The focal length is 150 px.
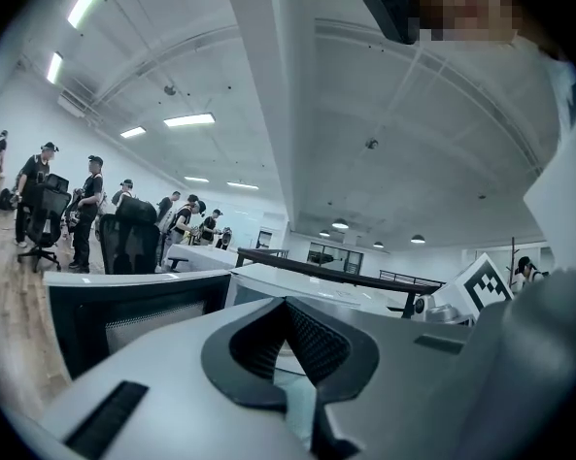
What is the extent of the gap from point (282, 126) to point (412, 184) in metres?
3.74

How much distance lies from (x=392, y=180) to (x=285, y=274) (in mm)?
3966

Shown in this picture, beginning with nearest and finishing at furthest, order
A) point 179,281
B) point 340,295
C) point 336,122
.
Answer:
point 179,281, point 340,295, point 336,122

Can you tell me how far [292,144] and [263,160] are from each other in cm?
252.3

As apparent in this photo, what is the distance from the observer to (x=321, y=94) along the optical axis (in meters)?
1.76

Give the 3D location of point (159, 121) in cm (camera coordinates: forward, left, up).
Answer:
(228.1, 308.5, 263.2)

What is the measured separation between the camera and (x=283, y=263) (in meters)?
1.03

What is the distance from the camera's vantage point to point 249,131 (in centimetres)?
280.9

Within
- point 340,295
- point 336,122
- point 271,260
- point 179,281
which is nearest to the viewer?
point 179,281

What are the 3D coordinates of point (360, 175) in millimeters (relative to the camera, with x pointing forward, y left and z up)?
(3339, -1834, 1362)

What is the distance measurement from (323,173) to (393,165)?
1.70 metres

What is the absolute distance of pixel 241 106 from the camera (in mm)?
2177

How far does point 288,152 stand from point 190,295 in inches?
66.83

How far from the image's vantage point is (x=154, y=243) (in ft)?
2.90

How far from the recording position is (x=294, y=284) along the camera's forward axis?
0.40 m

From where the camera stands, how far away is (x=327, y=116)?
213.9cm

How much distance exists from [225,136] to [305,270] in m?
3.60

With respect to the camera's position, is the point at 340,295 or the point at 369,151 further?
the point at 369,151

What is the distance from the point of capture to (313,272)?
37.77 inches

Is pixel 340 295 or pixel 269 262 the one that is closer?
pixel 340 295

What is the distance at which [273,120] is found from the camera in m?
1.12

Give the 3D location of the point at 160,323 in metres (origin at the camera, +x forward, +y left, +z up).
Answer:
(0.180, 0.221, -0.169)
